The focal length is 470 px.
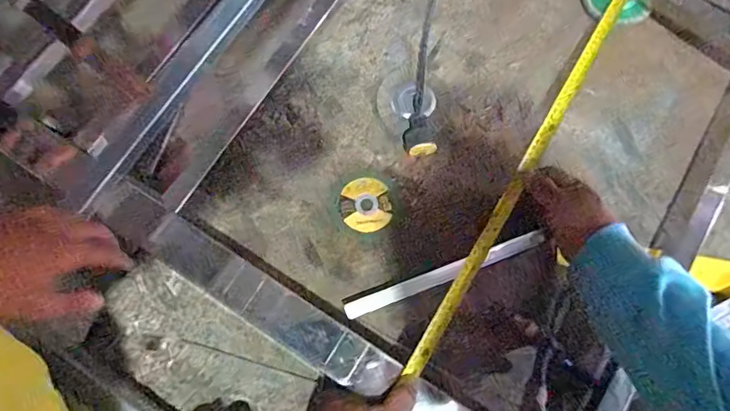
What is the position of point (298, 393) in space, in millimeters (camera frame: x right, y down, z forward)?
(-73, 208, 516)

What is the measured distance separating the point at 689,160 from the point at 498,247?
279 mm

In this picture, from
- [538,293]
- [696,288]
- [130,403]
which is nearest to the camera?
[696,288]

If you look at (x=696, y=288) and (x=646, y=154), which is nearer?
(x=696, y=288)

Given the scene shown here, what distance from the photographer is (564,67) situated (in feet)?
2.028

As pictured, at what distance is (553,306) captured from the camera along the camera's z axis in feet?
1.776

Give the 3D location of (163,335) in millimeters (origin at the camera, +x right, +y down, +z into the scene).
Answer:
(-228, 147, 530)

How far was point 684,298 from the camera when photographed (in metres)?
0.411

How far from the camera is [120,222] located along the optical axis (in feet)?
1.724

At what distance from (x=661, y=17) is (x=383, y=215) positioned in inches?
18.39

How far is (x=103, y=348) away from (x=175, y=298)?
0.093m

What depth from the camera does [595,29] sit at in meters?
0.608

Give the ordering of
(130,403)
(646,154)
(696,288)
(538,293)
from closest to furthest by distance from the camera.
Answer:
(696,288) < (130,403) < (538,293) < (646,154)

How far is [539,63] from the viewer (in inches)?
24.53

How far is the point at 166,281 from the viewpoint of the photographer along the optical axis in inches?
21.45

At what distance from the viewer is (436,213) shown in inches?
22.40

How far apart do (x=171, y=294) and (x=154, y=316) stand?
0.030m

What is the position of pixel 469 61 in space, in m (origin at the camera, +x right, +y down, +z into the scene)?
(0.139, -0.193, 0.627)

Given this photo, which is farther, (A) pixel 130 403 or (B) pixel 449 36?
(B) pixel 449 36

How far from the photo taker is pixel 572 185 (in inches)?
20.37

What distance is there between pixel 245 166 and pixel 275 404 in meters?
0.280

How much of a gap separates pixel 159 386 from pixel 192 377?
0.037 m
